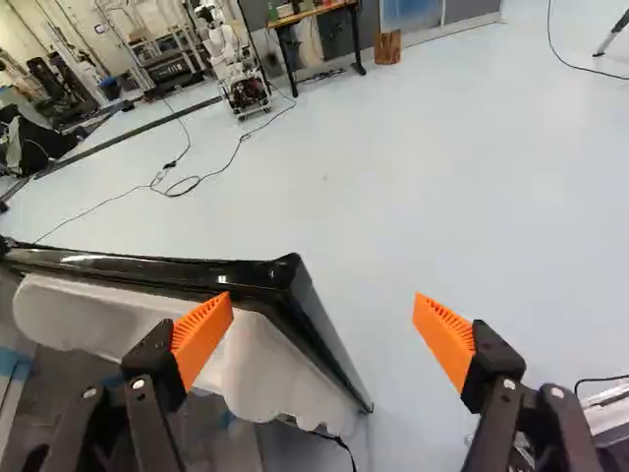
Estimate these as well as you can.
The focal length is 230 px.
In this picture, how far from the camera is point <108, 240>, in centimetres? 175.4 cm.
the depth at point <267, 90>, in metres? 2.726 m.
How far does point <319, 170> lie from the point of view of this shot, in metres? 1.736 m.
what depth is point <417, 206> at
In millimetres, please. 1304 mm.
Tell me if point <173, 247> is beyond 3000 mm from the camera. No.
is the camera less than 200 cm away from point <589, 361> Yes.
